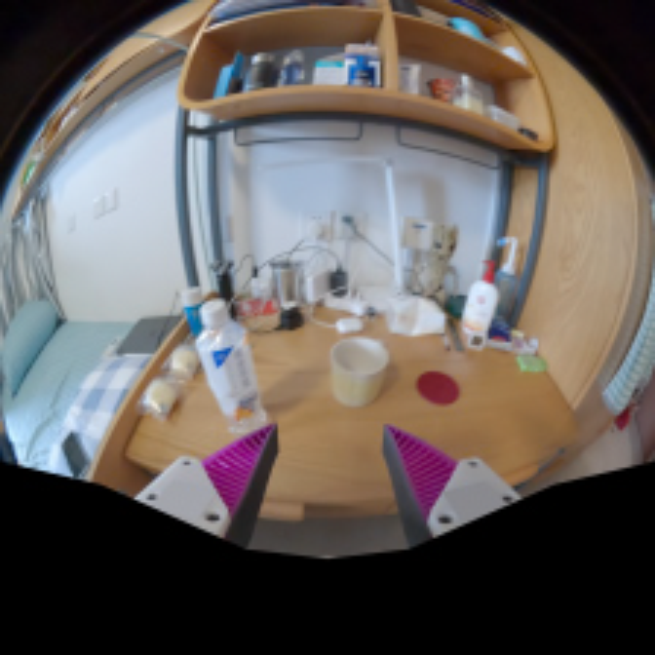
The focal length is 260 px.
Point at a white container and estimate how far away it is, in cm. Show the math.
Pixel: (361, 364)
Endpoints: (359, 337), (359, 404)
Size in pixels = 404 - 337 = 67 px
Actual size ~ 11.9 cm
Distance from the camera = focal length * actual size / size in pixels = 260 * 11.9 / 67 = 46.2 cm
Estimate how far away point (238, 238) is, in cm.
70.2
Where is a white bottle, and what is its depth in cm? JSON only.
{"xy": [223, 349], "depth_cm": 28.8}
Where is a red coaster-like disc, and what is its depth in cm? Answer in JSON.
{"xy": [434, 387], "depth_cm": 46.7}
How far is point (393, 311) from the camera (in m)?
0.595
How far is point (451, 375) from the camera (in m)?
0.494
